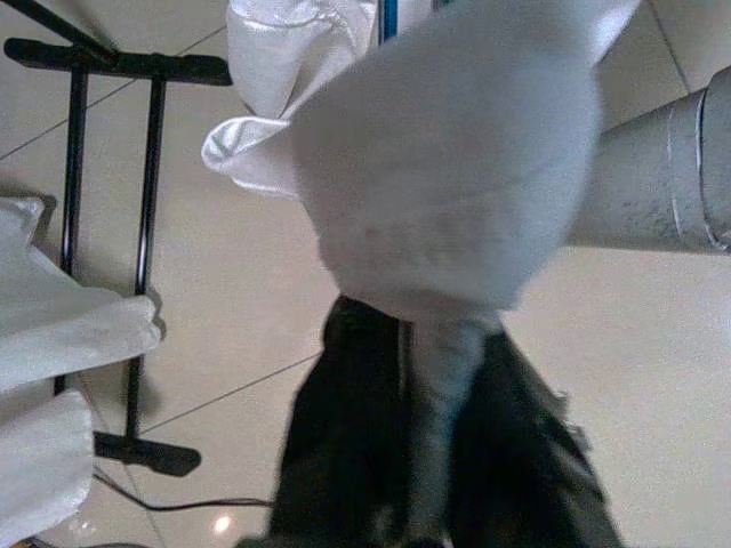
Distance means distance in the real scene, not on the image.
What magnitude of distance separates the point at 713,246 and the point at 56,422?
66.1 cm

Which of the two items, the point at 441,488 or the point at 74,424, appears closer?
the point at 441,488

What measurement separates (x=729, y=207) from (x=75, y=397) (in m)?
0.690

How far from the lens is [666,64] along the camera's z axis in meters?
0.707

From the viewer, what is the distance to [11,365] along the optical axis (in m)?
0.503

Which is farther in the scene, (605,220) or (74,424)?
(74,424)

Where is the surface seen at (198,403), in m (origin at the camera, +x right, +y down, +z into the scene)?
(-0.296, 0.226, 0.801)

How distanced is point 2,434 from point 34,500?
8.0 cm

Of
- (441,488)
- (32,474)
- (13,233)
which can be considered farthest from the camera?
(13,233)

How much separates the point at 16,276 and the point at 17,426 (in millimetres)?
237

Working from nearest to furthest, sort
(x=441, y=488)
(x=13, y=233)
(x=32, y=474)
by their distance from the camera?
(x=441, y=488) → (x=32, y=474) → (x=13, y=233)

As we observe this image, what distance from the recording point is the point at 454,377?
0.060 metres

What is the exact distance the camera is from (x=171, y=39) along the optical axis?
0.734m

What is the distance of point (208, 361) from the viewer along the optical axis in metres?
0.794

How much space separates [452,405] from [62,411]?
0.651 meters

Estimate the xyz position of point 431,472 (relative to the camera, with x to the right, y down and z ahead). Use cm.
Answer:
(0.8, 2.7, 6.2)

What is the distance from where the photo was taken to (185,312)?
793mm

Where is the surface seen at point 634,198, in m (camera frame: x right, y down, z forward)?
(0.140, -0.040, 0.240)

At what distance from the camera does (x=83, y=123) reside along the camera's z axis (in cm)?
77.4

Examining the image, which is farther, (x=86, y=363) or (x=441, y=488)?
(x=86, y=363)

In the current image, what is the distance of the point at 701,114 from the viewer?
0.686 ft

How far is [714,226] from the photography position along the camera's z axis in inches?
8.19
